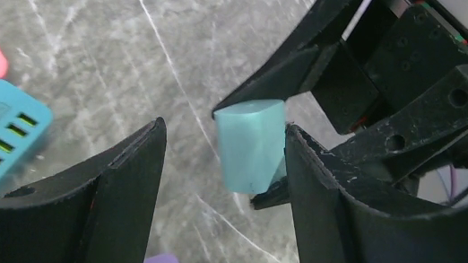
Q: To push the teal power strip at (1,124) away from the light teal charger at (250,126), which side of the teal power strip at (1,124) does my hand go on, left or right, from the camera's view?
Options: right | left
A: right
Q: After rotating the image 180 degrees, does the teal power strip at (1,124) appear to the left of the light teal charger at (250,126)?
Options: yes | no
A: no
